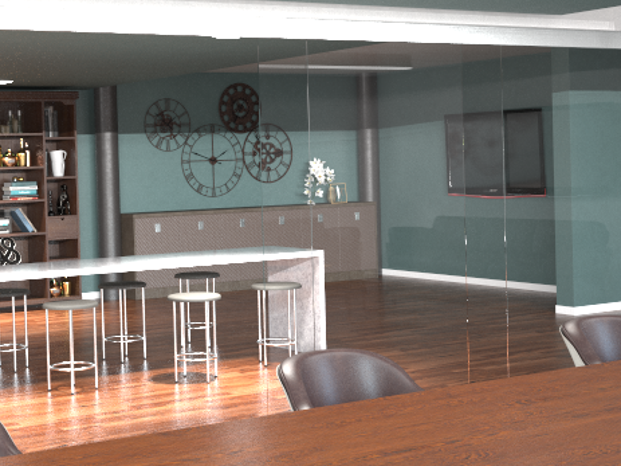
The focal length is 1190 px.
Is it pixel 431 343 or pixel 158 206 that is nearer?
pixel 431 343

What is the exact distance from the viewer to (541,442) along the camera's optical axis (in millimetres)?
2542

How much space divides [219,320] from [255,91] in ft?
11.4

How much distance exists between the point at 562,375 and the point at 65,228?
26.3ft

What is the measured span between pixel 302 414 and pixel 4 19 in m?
2.66

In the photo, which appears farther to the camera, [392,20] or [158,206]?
[158,206]

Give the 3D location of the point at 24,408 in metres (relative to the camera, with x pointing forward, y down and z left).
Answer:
(6.33, 0.95, 1.54)

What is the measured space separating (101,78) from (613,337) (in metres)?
6.67

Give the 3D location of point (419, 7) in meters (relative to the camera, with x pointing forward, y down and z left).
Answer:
(5.92, -1.11, -0.53)

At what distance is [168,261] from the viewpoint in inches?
287

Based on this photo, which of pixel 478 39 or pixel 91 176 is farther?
pixel 91 176

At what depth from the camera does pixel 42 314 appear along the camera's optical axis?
10296 millimetres

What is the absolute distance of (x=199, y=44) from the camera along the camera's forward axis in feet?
24.1

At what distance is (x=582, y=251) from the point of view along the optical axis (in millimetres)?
6867

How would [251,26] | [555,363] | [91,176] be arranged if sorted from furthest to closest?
[91,176] > [555,363] > [251,26]

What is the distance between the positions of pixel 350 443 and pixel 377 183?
3532 mm

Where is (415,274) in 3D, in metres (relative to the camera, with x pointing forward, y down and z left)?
(6.15, 0.21, -0.52)

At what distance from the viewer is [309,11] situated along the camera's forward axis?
18.4 feet

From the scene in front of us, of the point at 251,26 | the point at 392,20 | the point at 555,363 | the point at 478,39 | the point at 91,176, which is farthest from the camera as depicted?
the point at 91,176

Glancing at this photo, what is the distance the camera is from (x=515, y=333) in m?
6.58

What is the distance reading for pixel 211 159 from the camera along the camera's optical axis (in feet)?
40.0

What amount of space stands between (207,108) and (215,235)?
1.36 metres

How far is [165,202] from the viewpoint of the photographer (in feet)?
39.1
